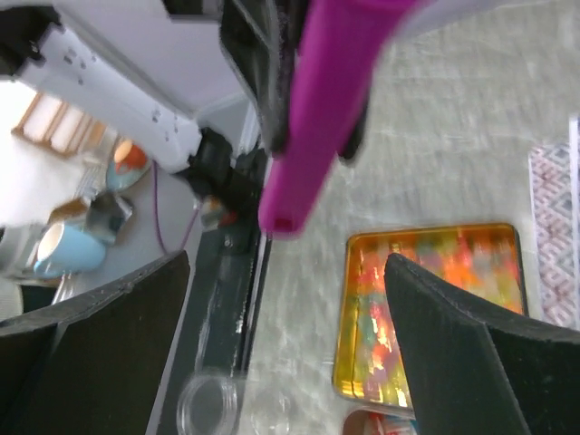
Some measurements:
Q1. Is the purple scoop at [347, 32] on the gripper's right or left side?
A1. Relative to the end effector, the purple scoop at [347, 32] falls on the right.

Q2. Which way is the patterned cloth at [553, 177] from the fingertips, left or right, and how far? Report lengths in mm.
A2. The lateral move that lines the hand up with the patterned cloth at [553, 177] is 273mm right.

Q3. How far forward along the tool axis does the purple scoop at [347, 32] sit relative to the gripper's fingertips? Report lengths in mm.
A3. Only counting the approach direction, the purple scoop at [347, 32] is forward of the fingertip plane by 19mm.

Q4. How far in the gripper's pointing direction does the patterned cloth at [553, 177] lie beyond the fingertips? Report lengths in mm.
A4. Depth-wise, along the approach, the patterned cloth at [553, 177] lies in front of the fingers by 190mm.

